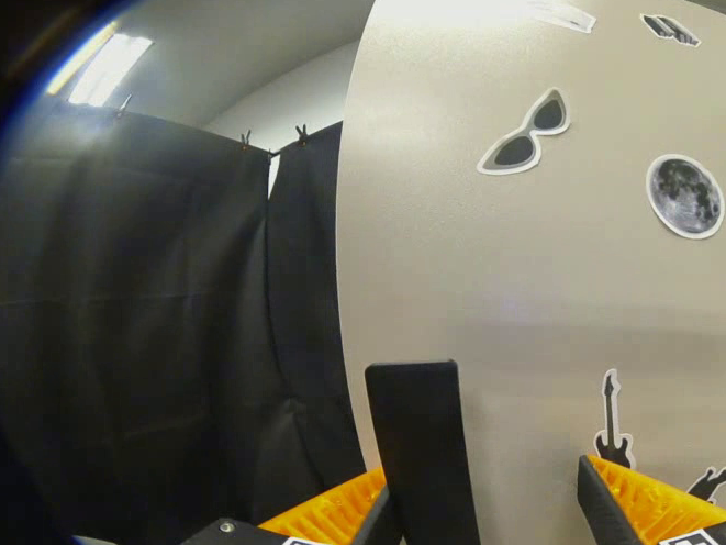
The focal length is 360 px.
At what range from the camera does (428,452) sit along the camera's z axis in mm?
103

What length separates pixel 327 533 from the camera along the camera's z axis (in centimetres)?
8.0

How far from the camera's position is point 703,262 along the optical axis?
9.3cm

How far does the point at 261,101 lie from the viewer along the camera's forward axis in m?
1.742

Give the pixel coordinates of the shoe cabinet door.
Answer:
(592, 278)

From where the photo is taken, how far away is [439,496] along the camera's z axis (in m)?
0.100

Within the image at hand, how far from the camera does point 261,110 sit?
5.636 ft

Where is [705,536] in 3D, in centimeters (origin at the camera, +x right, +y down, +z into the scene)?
(7.0, 7.0, 3.0)

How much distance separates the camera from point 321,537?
7.7 centimetres

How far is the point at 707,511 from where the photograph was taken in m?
0.041
